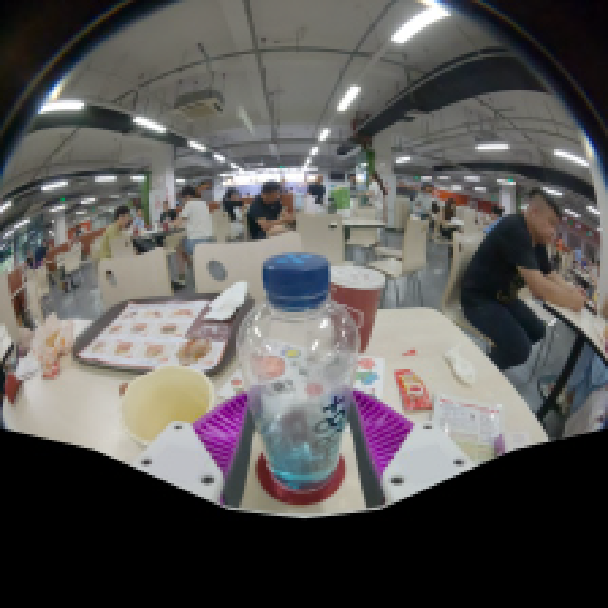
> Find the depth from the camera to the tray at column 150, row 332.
It's roughly 41.2 cm from the lens.
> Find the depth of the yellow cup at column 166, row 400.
It's roughly 18.8 cm from the lens.
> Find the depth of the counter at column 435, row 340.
It's roughly 39.5 cm from the lens.
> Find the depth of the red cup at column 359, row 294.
It's roughly 31.9 cm from the lens.
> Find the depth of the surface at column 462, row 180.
It's roughly 593.7 cm from the lens.
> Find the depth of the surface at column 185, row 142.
It's roughly 427.9 cm from the lens.
